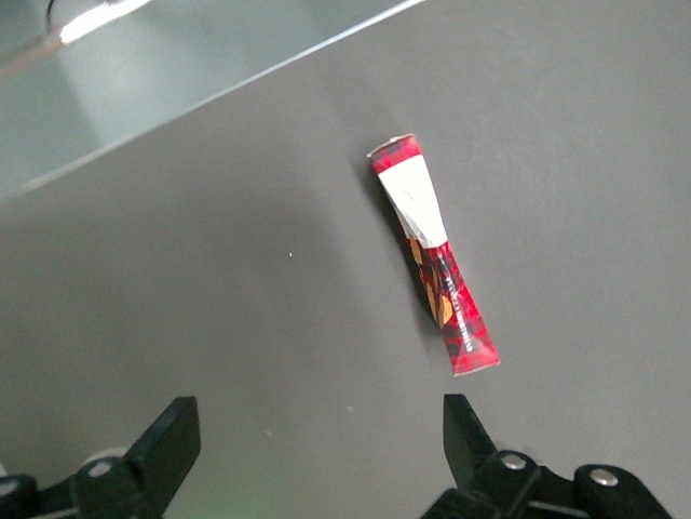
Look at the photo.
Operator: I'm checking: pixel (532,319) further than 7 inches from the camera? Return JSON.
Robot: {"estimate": true}
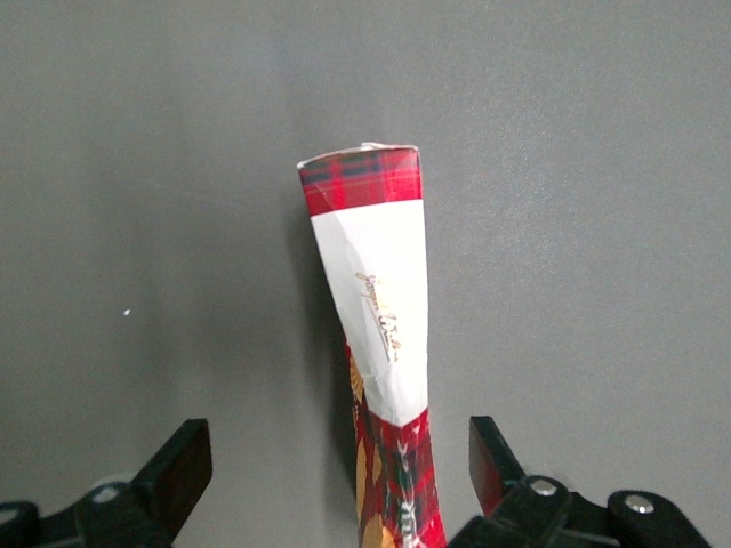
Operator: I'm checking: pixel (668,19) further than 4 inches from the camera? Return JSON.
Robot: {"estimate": true}
